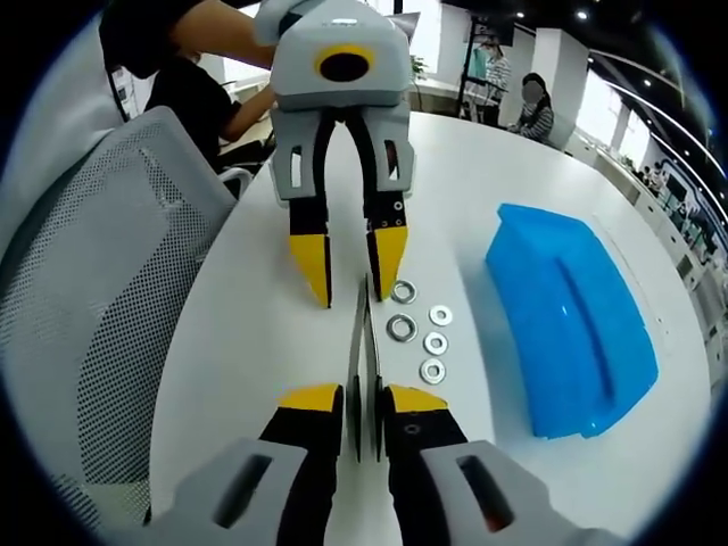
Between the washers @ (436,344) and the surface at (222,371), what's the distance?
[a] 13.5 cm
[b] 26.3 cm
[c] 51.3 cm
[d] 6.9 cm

[a] 13.5 cm

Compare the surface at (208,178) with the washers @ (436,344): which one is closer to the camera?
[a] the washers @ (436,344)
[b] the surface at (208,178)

[a] the washers @ (436,344)

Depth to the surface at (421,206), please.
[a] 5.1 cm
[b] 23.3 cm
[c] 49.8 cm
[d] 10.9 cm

[b] 23.3 cm

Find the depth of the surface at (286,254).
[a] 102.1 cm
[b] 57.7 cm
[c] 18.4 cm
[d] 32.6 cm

[c] 18.4 cm

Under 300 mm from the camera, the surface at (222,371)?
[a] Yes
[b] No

[a] Yes

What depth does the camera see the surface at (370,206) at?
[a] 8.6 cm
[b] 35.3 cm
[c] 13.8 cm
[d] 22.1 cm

[c] 13.8 cm

